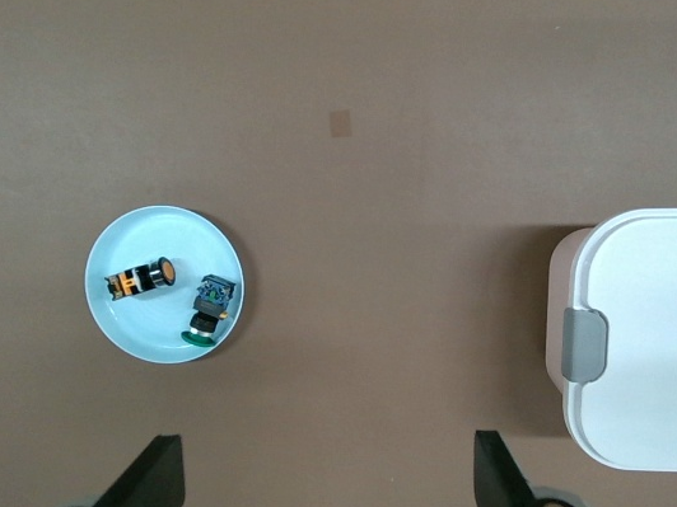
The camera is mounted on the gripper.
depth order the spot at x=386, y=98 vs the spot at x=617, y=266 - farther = spot at x=386, y=98
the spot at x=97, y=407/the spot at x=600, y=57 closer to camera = spot at x=600, y=57
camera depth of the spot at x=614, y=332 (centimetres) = 41.3
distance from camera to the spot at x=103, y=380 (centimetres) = 61.7
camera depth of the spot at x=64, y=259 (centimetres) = 60.5
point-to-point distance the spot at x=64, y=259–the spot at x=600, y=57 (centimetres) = 66.8
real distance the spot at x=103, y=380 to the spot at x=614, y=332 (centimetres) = 57.2
